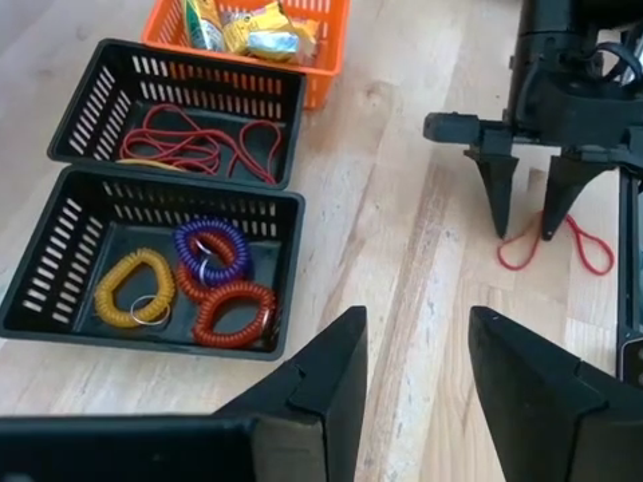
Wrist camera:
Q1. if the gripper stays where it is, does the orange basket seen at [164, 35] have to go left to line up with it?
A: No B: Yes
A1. A

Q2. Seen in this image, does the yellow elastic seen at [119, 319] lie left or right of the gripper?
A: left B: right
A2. A

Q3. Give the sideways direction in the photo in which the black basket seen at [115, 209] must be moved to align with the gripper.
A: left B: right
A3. B

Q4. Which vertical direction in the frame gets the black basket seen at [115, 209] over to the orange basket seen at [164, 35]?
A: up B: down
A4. A

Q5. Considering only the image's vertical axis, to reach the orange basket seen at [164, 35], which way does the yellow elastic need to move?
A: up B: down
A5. A

